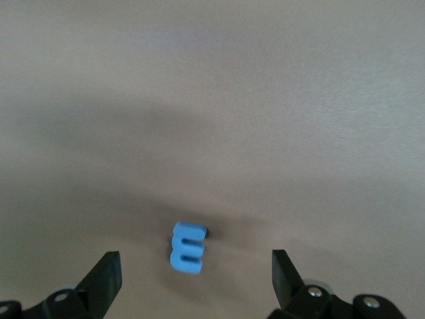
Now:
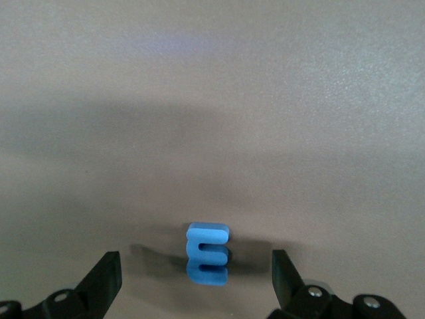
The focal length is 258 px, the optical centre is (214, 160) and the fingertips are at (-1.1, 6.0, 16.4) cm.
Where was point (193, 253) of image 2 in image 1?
[176, 246]
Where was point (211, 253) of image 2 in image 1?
[191, 247]
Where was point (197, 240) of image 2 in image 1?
[181, 235]
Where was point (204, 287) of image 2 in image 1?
[183, 274]
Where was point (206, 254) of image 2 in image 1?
[186, 247]
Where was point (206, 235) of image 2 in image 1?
[188, 232]
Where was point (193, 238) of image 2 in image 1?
[178, 233]
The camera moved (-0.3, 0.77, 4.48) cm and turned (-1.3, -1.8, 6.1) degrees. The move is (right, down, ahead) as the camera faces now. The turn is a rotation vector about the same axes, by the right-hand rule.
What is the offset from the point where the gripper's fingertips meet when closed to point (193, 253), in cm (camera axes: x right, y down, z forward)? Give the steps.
Same point in image 1: (176, 246)
Lens distortion: small
Without the rotation = (176, 246) rotated by (1.3, 1.8, -6.1) degrees = (193, 242)
Disparity in y = 242 − 253 = -11 px
Pixels from centre = 242 − 160 = 82 px
Depth = (focal length × move down − pixels from centre × move ahead) / disparity = (258 × 0.77 − 82 × 4.48) / (-11) = (198.66 − 367.36) / (-11) = -168.7 / (-11) = 15.3 cm
Right of the camera = (x − centre x) × depth / focal length = (193 − 214) × 15.3 / 258 = -1.2 cm
Down from the camera = (y − centre y) × depth / focal length = (253 − 160) × 15.3 / 258 = 5.5 cm
Offset = (right, down, depth) − fingertips = (-1.2, 5.5, 15.3) − (-1.1, 6.0, 16.4) = (-0.1, -0.5, -1.1) cm
Is that point where the fingertips would close? yes
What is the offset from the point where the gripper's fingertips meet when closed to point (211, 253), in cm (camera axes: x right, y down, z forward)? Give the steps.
Same point in image 1: (191, 247)
Lens distortion: small
Without the rotation = (191, 247) rotated by (1.3, 1.8, -6.1) degrees = (208, 242)
Disparity in y = 242 − 253 = -11 px
Pixels from centre = 242 − 160 = 82 px
Depth = (focal length × move down − pixels from centre × move ahead) / disparity = (258 × 0.77 − 82 × 4.48) / (-11) = (198.66 − 367.36) / (-11) = -168.7 / (-11) = 15.3 cm
Right of the camera = (x − centre x) × depth / focal length = (211 − 214) × 15.3 / 258 = -0.2 cm
Down from the camera = (y − centre y) × depth / focal length = (253 − 160) × 15.3 / 258 = 5.5 cm
Offset = (right, down, depth) − fingertips = (-0.2, 5.5, 15.3) − (-1.1, 6.0, 16.4) = (0.9, -0.5, -1.1) cm
Is that point where the fingertips would close? yes
